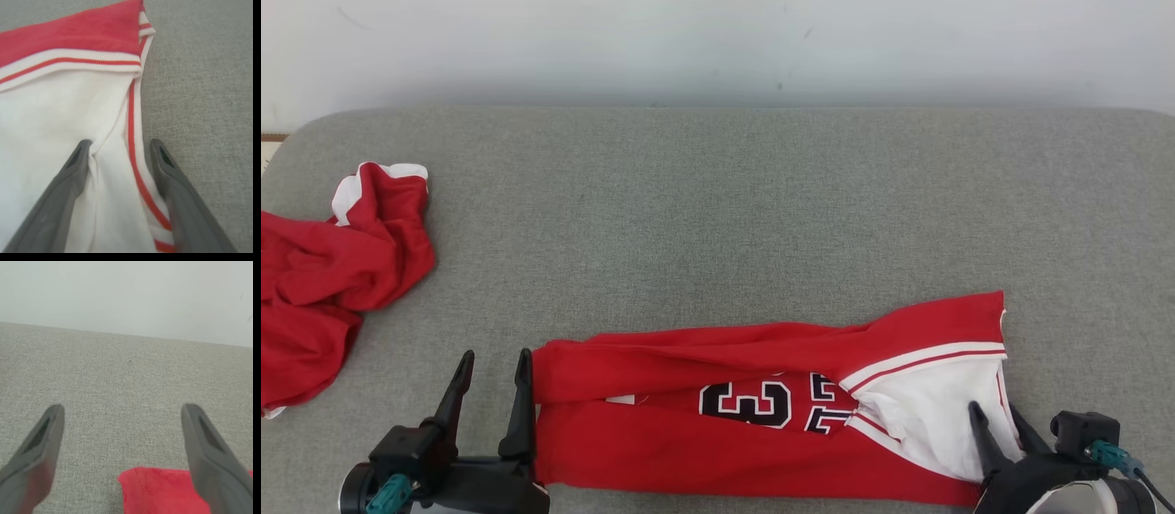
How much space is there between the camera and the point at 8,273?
50.1 cm

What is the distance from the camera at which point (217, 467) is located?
79mm

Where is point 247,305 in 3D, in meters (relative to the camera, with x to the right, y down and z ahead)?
(0.223, -0.152, 0.551)

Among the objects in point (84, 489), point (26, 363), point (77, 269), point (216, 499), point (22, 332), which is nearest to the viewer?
point (216, 499)

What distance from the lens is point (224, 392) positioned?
293 mm

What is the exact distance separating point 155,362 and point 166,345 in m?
0.062

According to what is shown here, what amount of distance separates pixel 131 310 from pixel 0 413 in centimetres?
37.1

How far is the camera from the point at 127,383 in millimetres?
284

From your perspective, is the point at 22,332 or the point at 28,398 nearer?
the point at 28,398

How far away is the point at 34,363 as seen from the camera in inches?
11.75

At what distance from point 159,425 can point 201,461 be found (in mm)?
156

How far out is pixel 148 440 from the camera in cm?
22.4

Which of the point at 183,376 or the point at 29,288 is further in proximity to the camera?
the point at 29,288

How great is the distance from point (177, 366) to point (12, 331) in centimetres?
21.1

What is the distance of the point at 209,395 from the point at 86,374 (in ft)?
0.396

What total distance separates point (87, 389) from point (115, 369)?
4.8 centimetres

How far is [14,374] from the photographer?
27.6 centimetres

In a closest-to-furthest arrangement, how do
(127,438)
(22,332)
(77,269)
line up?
(127,438), (22,332), (77,269)

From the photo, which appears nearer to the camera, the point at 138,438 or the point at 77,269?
the point at 138,438

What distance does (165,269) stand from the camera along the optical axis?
509mm

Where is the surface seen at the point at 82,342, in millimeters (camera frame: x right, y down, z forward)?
(-54, -56, 361)

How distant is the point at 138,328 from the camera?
0.565m

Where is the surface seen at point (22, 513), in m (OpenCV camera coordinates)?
(-0.025, 0.030, 0.069)
